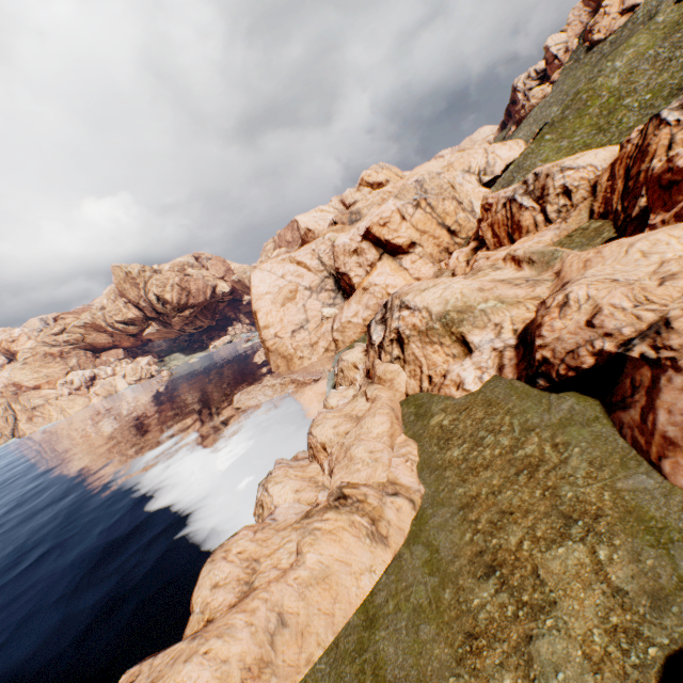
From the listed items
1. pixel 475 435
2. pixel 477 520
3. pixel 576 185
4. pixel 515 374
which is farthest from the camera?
pixel 576 185

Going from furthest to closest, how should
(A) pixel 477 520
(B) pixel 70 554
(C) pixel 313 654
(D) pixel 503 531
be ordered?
(B) pixel 70 554 → (A) pixel 477 520 → (D) pixel 503 531 → (C) pixel 313 654

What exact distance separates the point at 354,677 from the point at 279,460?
54.3 feet

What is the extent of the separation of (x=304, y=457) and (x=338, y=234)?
53.9 m

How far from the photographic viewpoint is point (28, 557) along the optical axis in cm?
3012

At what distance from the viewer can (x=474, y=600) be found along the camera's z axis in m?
10.8

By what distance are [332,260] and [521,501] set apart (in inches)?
2378

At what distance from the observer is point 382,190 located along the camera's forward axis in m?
76.7

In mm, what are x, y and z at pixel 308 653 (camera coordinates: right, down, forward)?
(-998, 9569, 10469)

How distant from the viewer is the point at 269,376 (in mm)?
61562

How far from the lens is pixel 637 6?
75.6 metres

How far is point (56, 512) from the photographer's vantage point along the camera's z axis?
37.8 m

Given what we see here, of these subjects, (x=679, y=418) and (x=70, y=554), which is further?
(x=70, y=554)

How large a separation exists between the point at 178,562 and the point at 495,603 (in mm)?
19653

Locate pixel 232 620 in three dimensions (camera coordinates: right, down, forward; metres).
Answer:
(-3.21, 8.19, 10.02)

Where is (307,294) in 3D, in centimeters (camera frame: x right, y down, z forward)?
(-677, -957, 6881)

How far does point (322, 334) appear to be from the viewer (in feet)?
201

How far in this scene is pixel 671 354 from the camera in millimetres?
11523

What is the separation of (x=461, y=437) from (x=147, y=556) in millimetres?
22640

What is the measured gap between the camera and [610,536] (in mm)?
10031

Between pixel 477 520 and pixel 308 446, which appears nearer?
pixel 477 520

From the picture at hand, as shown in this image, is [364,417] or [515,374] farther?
[364,417]

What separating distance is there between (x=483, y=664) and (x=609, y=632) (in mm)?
3266
